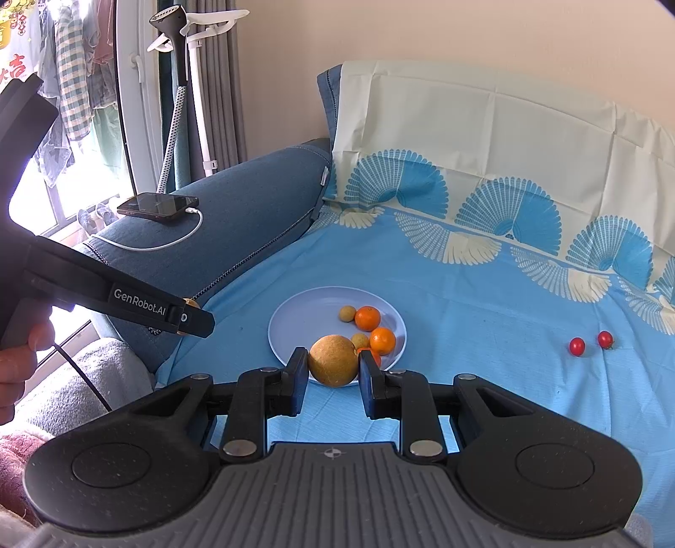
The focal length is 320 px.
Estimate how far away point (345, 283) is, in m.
0.558
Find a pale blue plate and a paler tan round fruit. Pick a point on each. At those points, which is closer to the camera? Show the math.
Pale blue plate: at (308, 316), depth ≈ 47.7 cm
Paler tan round fruit: at (333, 362), depth ≈ 12.4 cm
Comparison: 12.4 < 47.7
Closer to the camera: paler tan round fruit
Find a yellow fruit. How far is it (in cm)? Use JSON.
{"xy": [348, 312], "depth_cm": 46.8}
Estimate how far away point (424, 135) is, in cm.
65.4
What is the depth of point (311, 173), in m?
0.726
